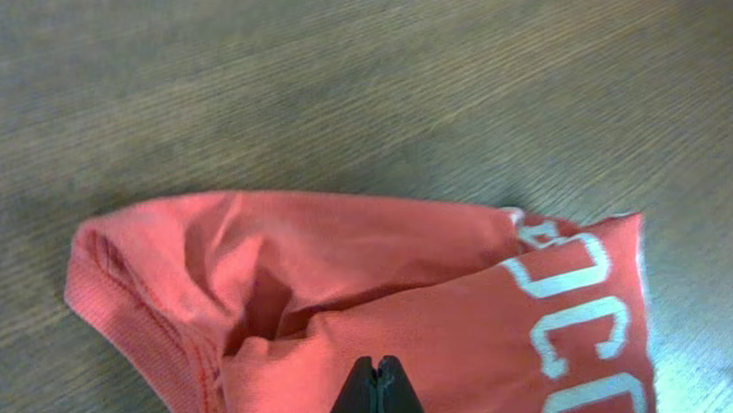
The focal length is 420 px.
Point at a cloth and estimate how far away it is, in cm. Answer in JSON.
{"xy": [245, 288], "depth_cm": 15.3}
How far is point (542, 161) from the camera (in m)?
0.234
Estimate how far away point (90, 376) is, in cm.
14.0
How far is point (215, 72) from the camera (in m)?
0.165
